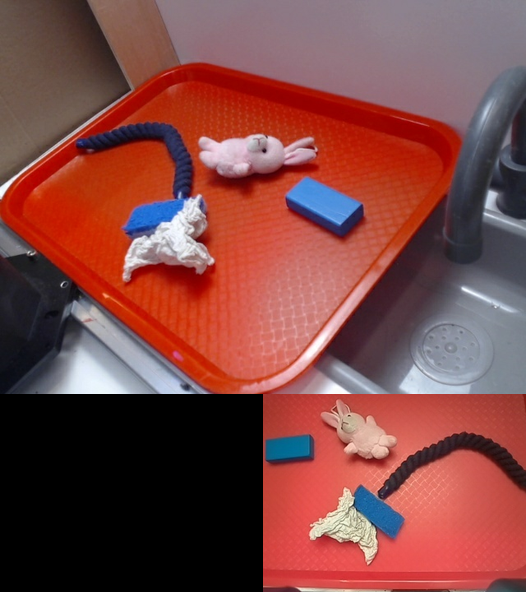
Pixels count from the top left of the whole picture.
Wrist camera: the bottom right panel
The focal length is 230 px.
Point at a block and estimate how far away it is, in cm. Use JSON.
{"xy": [289, 448], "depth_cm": 29.9}
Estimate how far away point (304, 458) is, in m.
0.303
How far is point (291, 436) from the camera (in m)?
0.314
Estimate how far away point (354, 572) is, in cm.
29.2
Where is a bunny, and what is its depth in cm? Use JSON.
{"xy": [359, 432], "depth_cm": 27.7}
